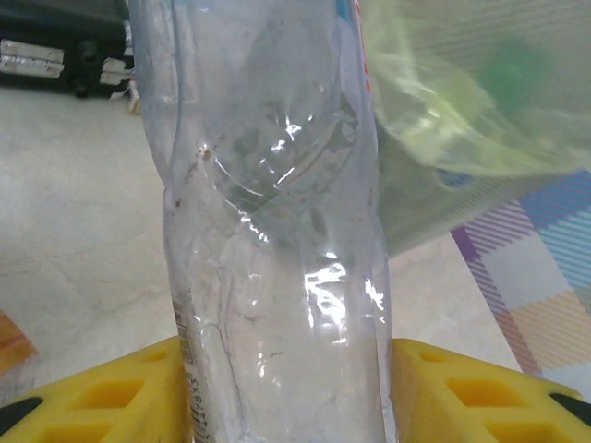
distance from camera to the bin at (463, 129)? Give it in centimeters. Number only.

16.5

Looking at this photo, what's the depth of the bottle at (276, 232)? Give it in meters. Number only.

0.069

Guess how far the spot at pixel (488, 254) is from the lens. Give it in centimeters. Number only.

55.6

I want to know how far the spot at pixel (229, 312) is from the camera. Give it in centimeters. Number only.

6.7

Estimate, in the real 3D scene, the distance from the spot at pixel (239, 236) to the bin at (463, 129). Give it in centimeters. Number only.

13.9

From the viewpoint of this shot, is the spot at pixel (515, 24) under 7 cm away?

no

